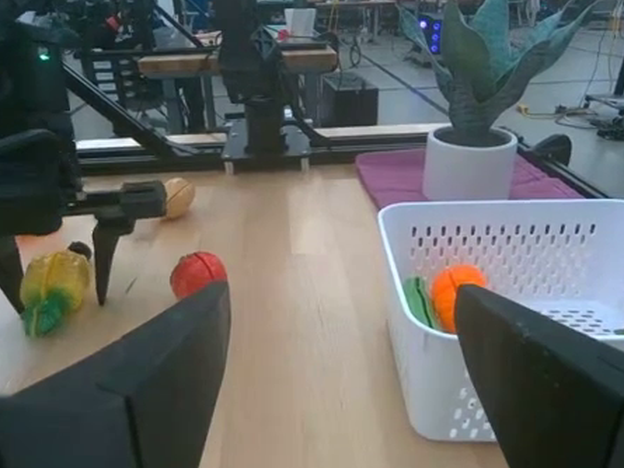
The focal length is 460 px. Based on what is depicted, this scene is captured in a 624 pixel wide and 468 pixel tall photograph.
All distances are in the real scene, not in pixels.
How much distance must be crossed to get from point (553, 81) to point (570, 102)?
14.27 inches

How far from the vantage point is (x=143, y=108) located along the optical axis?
2.056m

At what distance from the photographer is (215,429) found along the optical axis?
0.272 metres

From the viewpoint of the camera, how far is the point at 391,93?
3.999m

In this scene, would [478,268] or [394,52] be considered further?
[394,52]

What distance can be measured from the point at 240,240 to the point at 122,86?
1.771 meters

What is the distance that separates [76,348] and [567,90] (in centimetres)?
441.7

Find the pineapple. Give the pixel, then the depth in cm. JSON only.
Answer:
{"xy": [55, 285], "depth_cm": 35.1}

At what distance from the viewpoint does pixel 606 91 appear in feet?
12.206

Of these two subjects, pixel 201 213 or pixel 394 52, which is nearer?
pixel 201 213

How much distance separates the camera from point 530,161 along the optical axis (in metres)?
0.617

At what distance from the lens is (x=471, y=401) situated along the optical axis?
0.749 feet

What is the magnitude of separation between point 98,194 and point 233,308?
139 millimetres

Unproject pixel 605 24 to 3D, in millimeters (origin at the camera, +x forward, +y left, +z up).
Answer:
(4222, -2711, 1940)

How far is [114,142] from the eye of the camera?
0.722 metres

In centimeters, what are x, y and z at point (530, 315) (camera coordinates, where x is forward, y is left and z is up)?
(8.7, -4.2, -1.6)

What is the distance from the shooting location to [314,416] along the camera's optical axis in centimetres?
28.0

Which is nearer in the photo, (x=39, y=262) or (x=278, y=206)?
(x=39, y=262)
